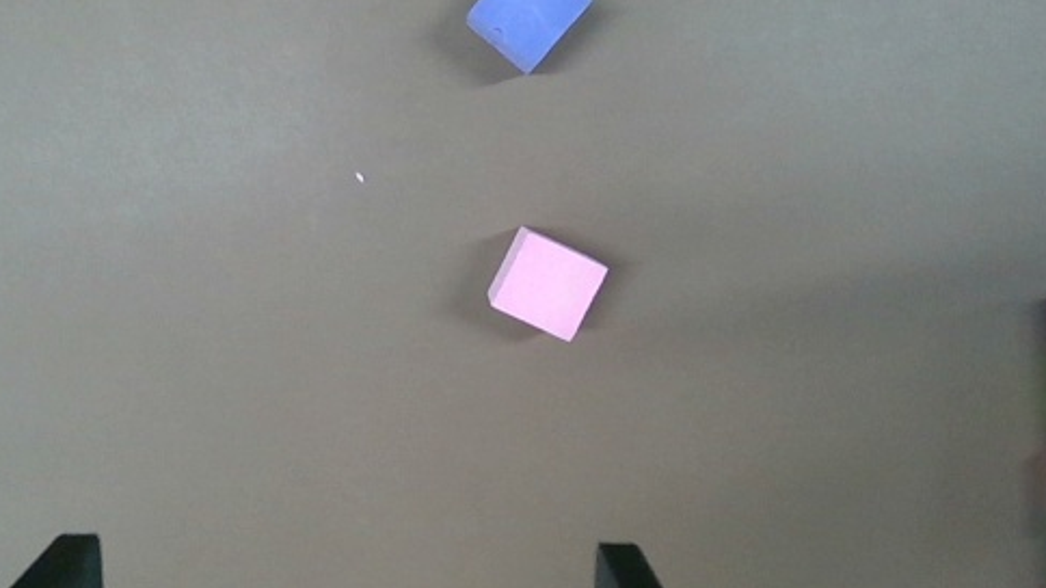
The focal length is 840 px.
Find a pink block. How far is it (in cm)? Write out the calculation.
Pixel: (547, 282)
Opposite edges: (502, 263), (588, 304)
Span in pixels = √((588 − 502)² + (304 − 263)²) = 95 px
Actual span ≈ 6.7 cm
Distance from the camera = focal length × actual span / span in pixels = 840 × 6.7 / 95 = 59.2 cm
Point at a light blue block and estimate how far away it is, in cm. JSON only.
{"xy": [532, 5], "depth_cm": 56.7}
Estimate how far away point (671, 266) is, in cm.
64.8
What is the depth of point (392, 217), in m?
0.653
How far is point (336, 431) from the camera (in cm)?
68.0
